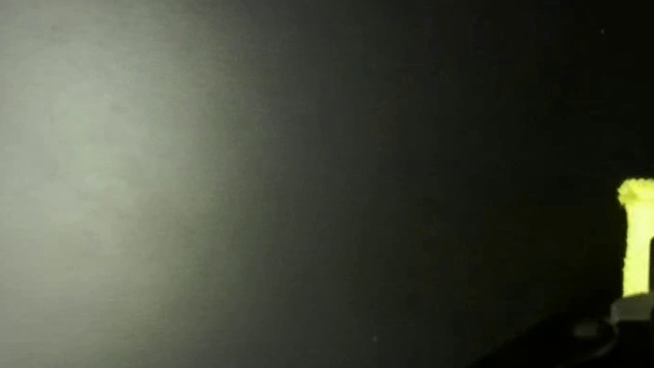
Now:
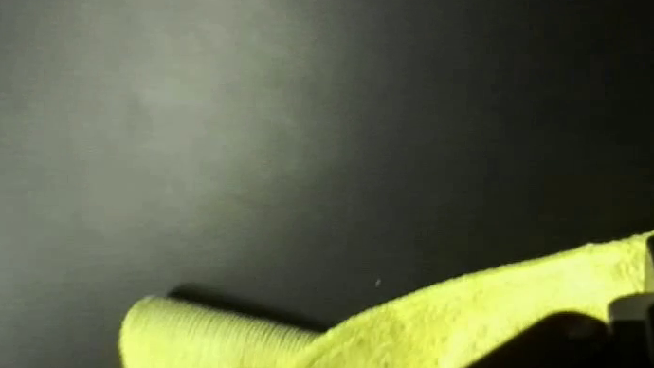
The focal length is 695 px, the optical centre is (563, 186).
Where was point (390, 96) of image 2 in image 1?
hidden
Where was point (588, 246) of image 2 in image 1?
out of view
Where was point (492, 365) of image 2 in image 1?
on the gripper
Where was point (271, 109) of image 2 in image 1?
out of view
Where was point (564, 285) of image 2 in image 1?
out of view
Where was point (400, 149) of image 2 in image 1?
out of view
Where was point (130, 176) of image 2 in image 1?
out of view
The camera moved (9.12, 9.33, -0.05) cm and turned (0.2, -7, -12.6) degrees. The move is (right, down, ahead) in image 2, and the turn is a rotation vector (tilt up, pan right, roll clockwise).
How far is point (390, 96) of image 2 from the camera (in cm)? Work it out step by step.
In image 1: hidden, so can't triangulate
Estimated depth ≈ 24.2 cm
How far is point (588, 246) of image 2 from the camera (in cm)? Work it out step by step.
In image 1: out of view, so can't triangulate
Estimated depth ≈ 23.7 cm
